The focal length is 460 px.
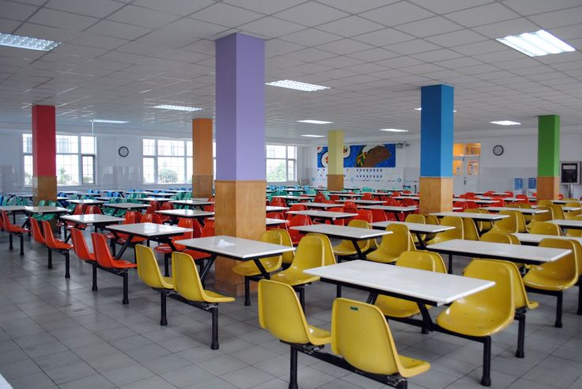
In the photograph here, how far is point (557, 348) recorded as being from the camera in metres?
3.26

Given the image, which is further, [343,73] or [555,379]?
[343,73]

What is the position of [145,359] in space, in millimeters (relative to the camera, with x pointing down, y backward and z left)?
(1090, -3049, 964)

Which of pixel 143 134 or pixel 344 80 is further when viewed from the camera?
pixel 143 134

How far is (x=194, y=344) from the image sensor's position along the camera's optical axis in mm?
3312

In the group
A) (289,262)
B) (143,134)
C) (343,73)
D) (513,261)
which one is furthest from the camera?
(143,134)

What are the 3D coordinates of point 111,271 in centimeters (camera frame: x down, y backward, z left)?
(74, -440, 171)

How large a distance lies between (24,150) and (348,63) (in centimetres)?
1145

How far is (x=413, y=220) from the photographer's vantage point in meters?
5.68

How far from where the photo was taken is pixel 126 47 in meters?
4.95

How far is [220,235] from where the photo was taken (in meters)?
4.80

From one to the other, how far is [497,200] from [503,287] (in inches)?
295

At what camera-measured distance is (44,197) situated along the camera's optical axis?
360 inches

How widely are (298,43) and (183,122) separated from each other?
783cm

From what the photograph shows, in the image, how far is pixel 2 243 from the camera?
7.74 metres

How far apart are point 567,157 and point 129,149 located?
528 inches

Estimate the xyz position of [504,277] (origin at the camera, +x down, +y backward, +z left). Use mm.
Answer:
(500, -2793, -1291)

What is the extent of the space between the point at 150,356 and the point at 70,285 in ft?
7.69

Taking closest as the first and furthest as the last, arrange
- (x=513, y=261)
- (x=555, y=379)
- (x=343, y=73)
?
1. (x=555, y=379)
2. (x=513, y=261)
3. (x=343, y=73)

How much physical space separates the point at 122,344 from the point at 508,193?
1151 centimetres

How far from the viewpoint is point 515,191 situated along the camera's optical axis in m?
14.1

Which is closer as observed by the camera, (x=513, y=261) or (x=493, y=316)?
(x=493, y=316)

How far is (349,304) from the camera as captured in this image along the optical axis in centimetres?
204
